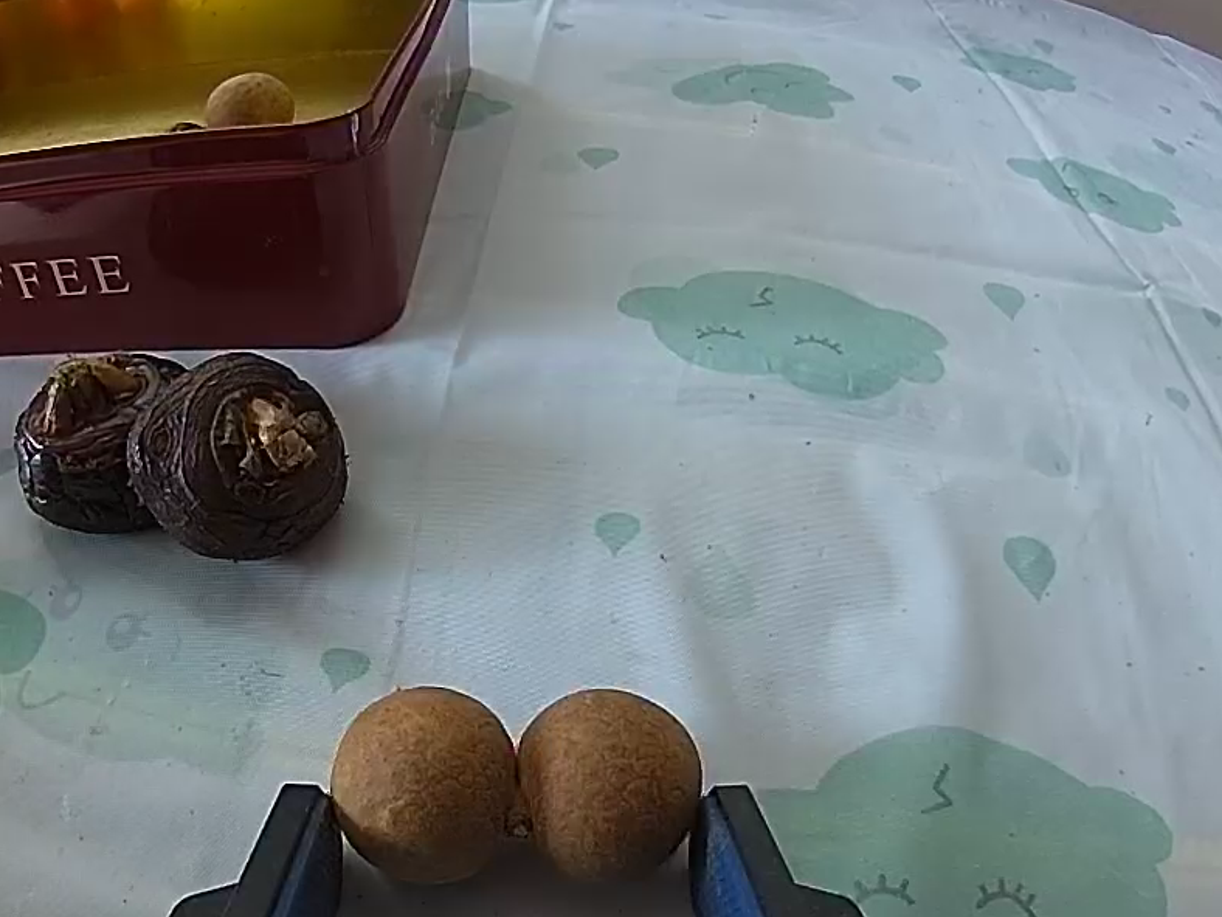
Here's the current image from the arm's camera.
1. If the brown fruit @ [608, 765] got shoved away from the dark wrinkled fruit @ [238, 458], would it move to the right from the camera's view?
Yes
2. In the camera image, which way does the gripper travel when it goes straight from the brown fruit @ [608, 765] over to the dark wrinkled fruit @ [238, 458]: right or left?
Left
